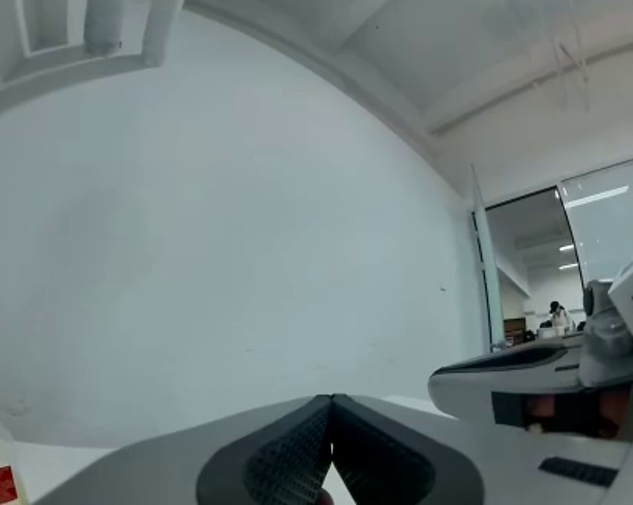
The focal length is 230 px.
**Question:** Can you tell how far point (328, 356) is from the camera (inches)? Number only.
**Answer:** 31.1

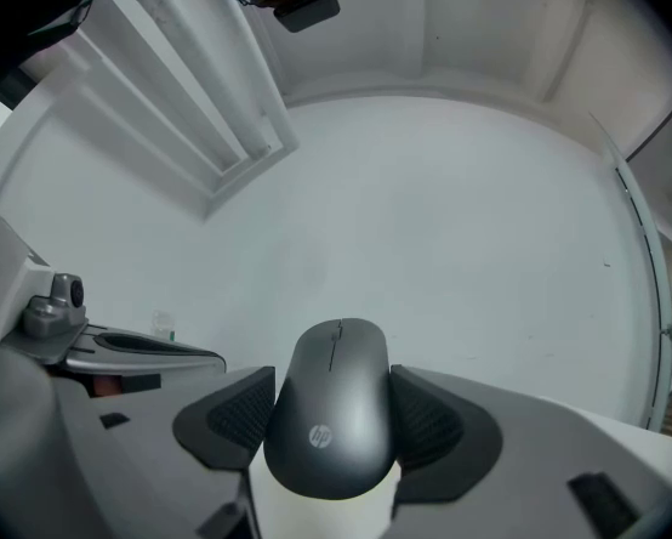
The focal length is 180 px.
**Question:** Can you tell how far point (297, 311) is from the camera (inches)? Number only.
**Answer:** 26.4

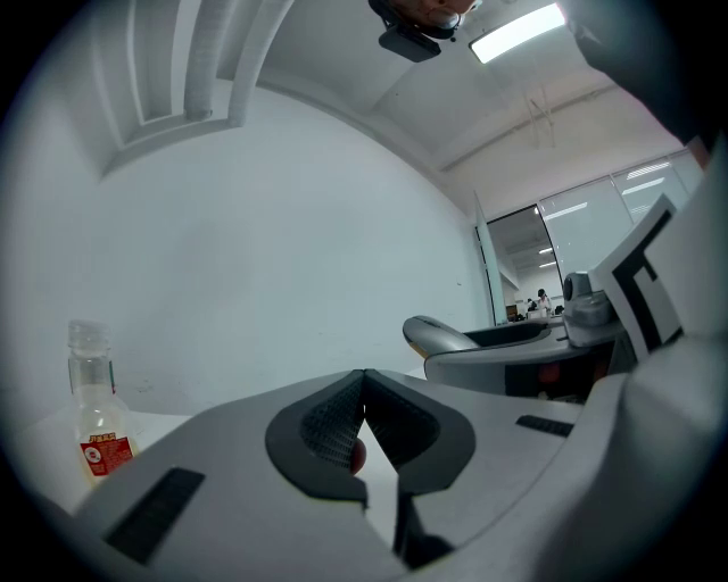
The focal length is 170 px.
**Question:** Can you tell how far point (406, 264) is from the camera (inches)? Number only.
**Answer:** 40.7

